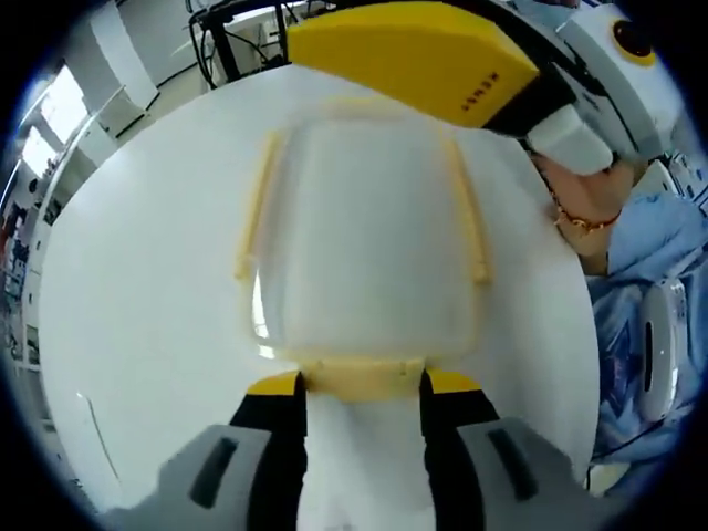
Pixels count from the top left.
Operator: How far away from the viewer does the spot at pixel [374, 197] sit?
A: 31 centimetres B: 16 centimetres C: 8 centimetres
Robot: B
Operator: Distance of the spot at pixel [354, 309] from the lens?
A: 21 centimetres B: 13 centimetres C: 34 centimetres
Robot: B
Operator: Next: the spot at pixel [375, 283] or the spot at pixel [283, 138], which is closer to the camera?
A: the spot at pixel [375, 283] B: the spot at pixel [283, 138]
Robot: A
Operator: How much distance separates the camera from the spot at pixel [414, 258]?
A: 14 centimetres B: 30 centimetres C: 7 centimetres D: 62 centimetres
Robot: A
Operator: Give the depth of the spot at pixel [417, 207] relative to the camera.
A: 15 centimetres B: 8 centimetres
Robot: A
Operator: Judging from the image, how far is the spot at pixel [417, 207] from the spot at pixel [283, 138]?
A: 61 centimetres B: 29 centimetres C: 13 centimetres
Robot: C
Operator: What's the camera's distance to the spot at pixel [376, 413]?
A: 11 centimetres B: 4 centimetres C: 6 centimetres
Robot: A
